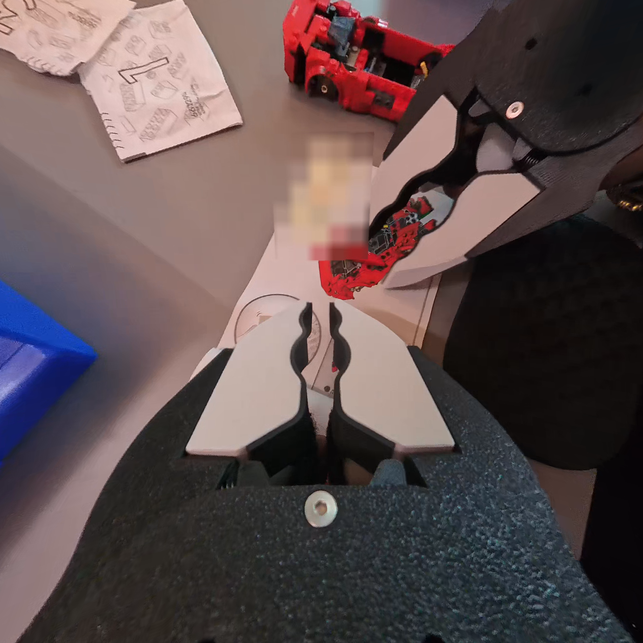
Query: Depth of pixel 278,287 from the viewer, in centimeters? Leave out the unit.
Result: 18.7
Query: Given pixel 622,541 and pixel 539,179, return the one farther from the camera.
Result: pixel 622,541
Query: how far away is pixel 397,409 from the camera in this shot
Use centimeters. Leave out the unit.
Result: 7.3
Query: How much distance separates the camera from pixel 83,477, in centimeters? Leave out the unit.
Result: 15.4
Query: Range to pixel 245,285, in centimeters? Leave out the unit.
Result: 18.7
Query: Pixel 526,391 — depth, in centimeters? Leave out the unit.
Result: 16.9
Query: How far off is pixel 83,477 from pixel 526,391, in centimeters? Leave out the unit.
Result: 26.8
